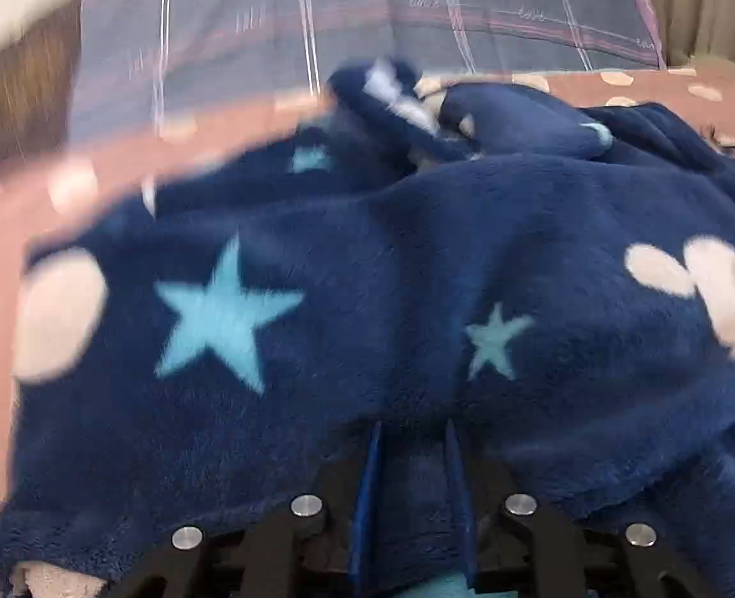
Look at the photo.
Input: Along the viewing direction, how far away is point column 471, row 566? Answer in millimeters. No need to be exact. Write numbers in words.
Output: Fifty-eight millimetres
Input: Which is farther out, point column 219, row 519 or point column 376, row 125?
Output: Point column 376, row 125
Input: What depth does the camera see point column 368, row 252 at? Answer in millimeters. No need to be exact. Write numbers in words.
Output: One hundred thirty-seven millimetres
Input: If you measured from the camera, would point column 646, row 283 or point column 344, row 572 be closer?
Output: Point column 344, row 572
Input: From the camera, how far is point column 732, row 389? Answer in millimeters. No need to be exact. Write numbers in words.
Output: Seventy-five millimetres
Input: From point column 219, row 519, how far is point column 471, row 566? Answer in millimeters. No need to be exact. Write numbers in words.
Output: Sixty-four millimetres
